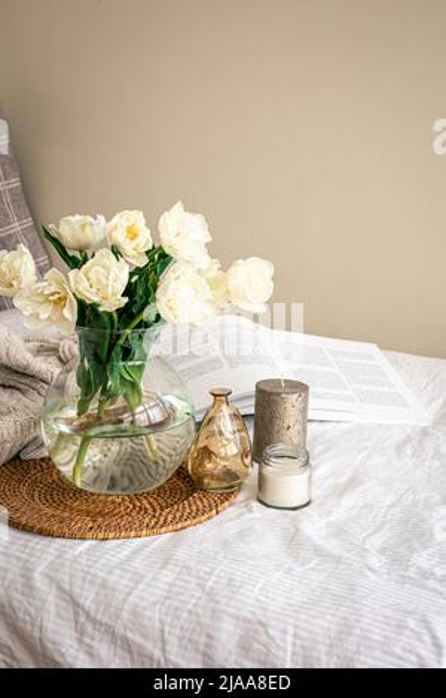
What's the camera depth reading for the round glass vase at <118, 415>?
a. 16.9 ft
b. 4.2 ft
c. 8.4 ft
b
camera to the small gold mercury glass vase at <220, 447> distance pls
a. 3.1 ft
b. 4.4 ft
b
Camera distance of the glass candle holder?
a. 2.7 ft
b. 4.3 ft
c. 10.9 ft
d. 6.8 ft
b
What's the depth to the white tulip at <48, 303>?
a. 8.0 ft
b. 4.0 ft
c. 16.0 ft
d. 2.0 ft
b
Is point <268, 565> or point <37, 478> the nearer one?
a. point <268, 565>
b. point <37, 478>
a
Give me the range from the camera to point <115, 477>.
a. 9.2 ft
b. 4.3 ft
b
How much distance separates the camera from point <139, 312>?
a. 4.2 ft
b. 2.7 ft
a
